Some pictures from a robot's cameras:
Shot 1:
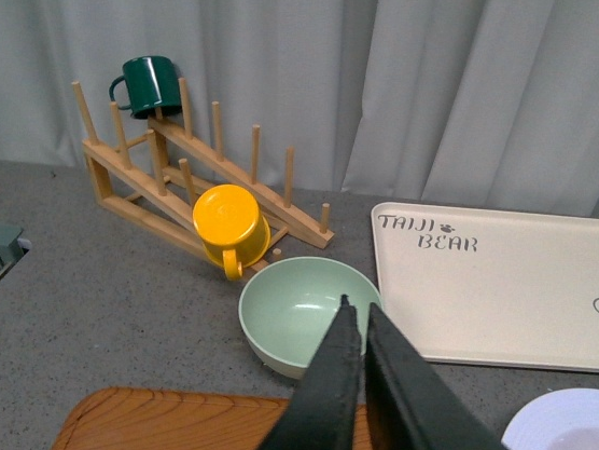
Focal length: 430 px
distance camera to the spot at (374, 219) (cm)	61.9
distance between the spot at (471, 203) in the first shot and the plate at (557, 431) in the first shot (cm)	38.6
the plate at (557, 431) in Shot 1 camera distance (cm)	34.0
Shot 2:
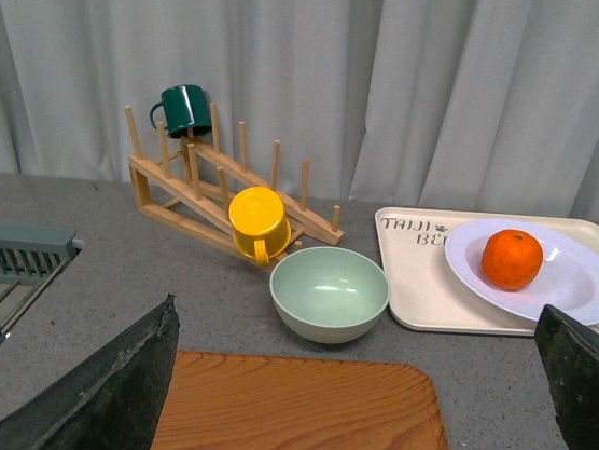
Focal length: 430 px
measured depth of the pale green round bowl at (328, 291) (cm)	54.0
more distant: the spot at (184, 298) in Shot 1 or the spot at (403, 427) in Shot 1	spot at (184, 298) in Shot 1
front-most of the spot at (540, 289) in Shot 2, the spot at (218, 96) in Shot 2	spot at (540, 289) in Shot 2
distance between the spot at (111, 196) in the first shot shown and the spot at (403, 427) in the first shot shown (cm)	62.0
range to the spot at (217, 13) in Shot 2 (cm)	64.3
